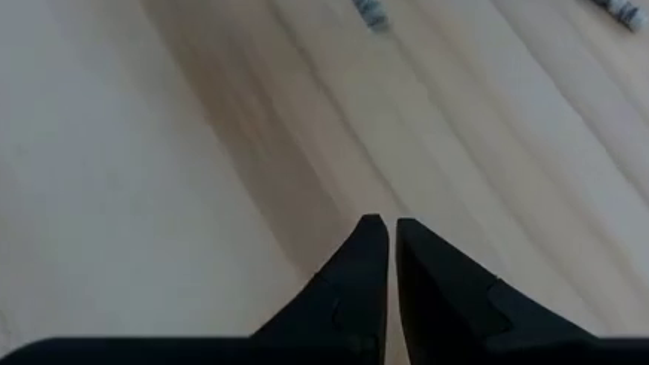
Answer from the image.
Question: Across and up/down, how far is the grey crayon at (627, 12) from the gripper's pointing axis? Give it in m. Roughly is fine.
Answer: right by 0.12 m / up by 0.04 m

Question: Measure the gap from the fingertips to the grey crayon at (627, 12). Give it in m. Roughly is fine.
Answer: 0.19 m

